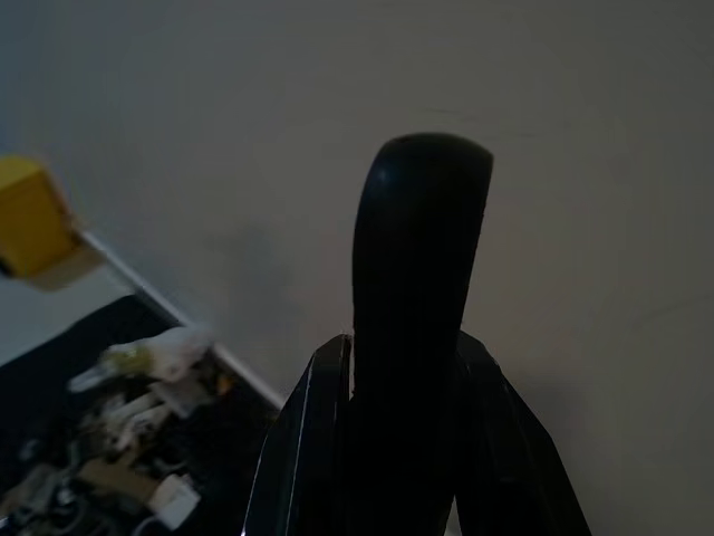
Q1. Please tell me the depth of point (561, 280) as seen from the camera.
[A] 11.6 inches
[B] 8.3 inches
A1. A

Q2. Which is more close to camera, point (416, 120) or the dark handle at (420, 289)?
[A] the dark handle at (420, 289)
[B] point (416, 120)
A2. A

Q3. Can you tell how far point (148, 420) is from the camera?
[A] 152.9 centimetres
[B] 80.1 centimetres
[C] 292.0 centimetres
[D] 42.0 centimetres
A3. B

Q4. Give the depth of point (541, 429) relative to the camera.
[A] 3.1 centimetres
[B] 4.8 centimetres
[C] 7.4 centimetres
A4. C

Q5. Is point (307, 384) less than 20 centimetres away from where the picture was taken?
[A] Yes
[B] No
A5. A

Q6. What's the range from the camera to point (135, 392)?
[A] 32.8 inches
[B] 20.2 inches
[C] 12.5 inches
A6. A

